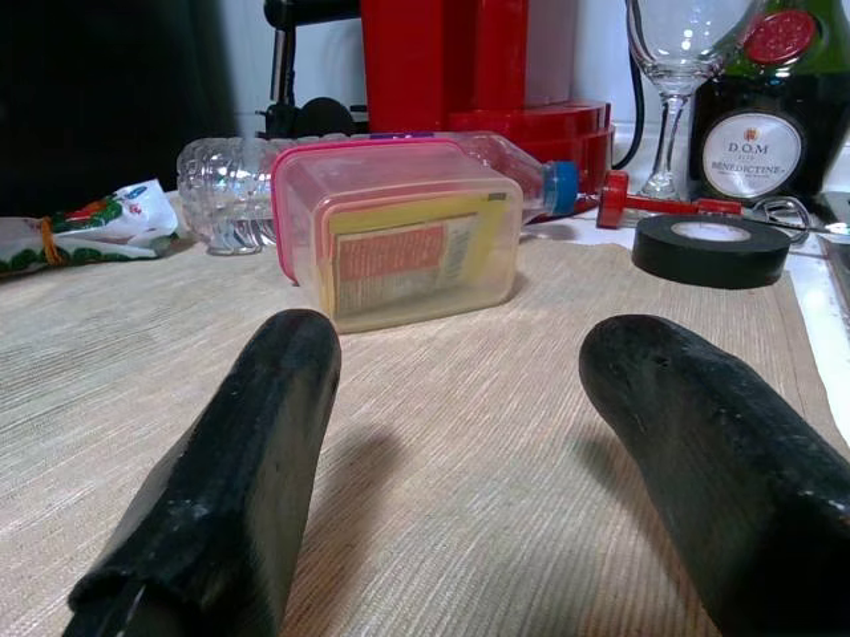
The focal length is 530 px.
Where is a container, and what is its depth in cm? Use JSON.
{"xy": [396, 231], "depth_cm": 20.1}
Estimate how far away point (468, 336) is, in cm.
20.9
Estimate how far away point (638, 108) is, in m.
0.432
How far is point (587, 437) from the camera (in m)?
0.149
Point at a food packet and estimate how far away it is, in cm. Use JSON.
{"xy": [125, 226], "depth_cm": 29.4}
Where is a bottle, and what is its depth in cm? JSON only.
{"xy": [772, 118], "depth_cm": 35.2}
